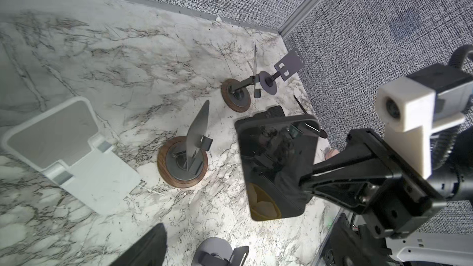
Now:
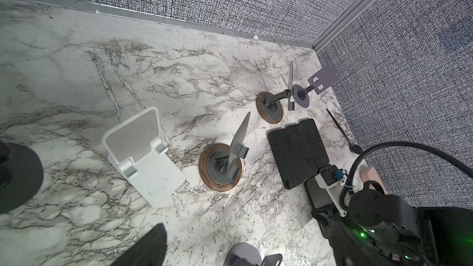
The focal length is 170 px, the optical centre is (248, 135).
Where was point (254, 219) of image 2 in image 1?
[223, 212]
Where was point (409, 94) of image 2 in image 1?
[366, 79]
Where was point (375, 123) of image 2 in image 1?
[338, 108]
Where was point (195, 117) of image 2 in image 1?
[150, 108]
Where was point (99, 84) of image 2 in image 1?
[10, 70]
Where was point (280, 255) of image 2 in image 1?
[247, 247]
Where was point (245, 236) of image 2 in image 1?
[214, 230]
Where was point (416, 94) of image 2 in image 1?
[371, 79]
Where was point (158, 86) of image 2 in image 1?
[99, 73]
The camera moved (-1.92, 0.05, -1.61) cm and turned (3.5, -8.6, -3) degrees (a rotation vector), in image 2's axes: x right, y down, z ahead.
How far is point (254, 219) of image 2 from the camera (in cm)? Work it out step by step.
Same point in image 1: (223, 212)
Lens distortion: small, but non-square pixels can throw off triangulation
Estimated depth ≈ 35.7 cm
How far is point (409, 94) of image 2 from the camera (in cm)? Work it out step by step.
Same point in image 1: (366, 79)
Lens distortion: small
With the camera's turn undone = (366, 79) rotated by (-3.5, 8.6, 3) degrees = (409, 91)
Shift in y = 91 - 94 = -3 px, too small to triangulate
Estimated depth ≈ 59.4 cm
